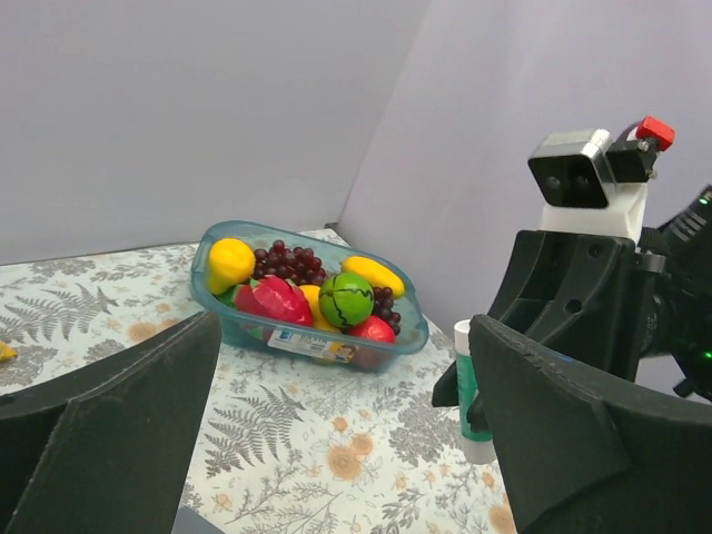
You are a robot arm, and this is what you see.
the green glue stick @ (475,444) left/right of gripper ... right
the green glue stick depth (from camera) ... 221 millimeters
